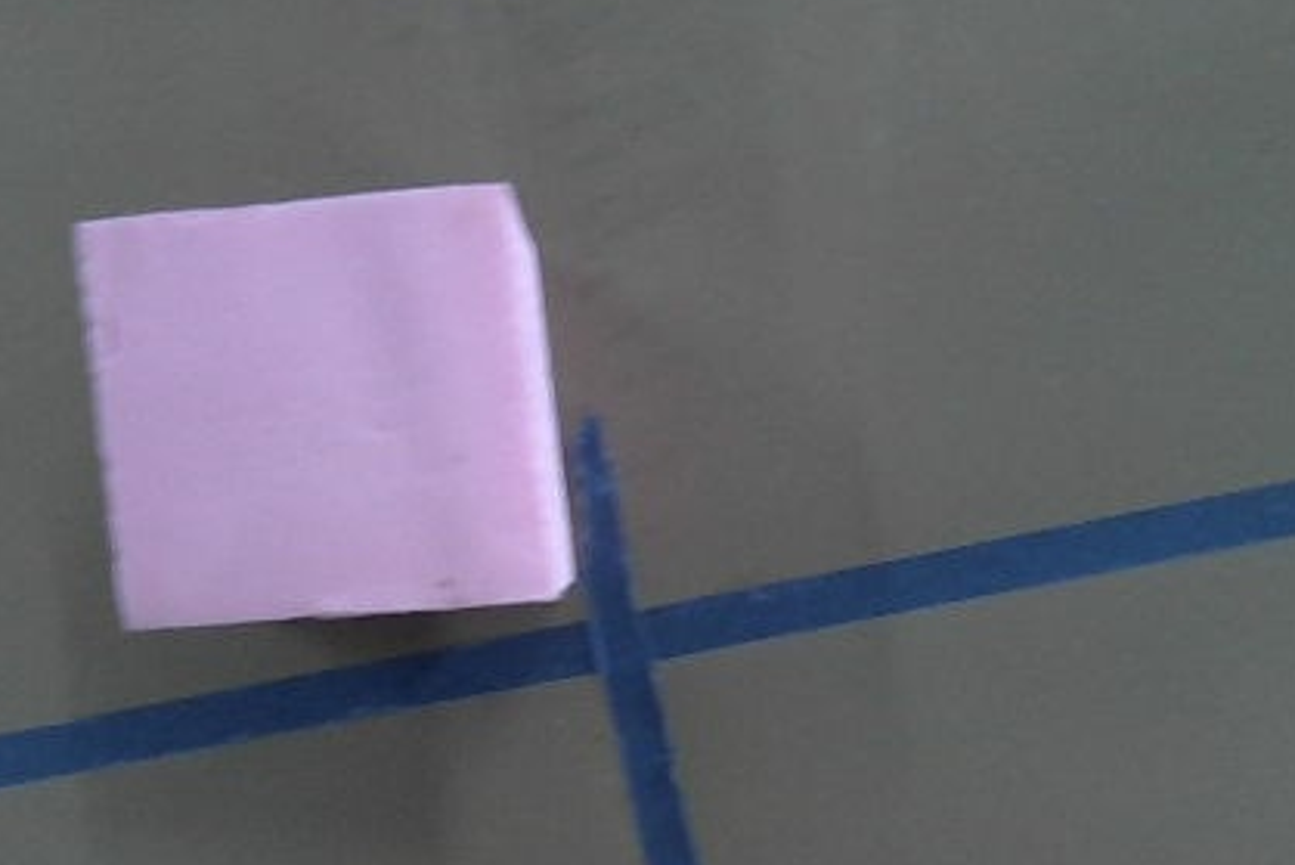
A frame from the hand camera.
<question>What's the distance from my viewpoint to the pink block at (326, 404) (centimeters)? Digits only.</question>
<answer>20.4</answer>
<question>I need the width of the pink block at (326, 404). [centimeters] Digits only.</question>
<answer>6.5</answer>
